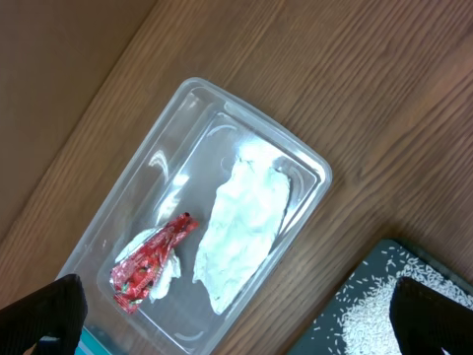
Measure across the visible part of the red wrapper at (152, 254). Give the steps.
Real size ≈ 13.7 cm
Edges: (115, 300), (186, 213)
Size in pixels = sqrt((186 - 115)^2 + (300 - 213)^2) = 112 px
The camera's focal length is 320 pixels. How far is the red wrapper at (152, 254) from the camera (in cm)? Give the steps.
Depth = focal length * real size / size in pixels = 320 * 13.7 / 112 = 39.1 cm
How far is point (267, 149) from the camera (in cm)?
41.2
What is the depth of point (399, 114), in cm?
37.5
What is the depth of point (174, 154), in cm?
43.8
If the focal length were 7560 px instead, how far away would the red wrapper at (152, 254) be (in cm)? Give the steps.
Depth = focal length * real size / size in pixels = 7560 * 13.7 / 112 = 924.8 cm
